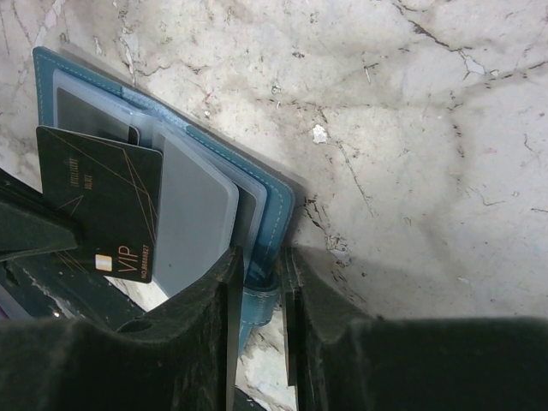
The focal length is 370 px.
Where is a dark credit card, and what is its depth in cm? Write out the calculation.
Location: (99, 173)
Endpoints: (45, 200), (157, 209)
Apparent size = √((157 − 45)² + (209 − 200)²) = 112 px
True size ≈ 5.5 cm
Depth = focal length × true size / apparent size = 370 × 5.5 / 112 = 18.2 cm
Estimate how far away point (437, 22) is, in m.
0.098
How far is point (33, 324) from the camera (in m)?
0.033
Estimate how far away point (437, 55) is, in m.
0.101
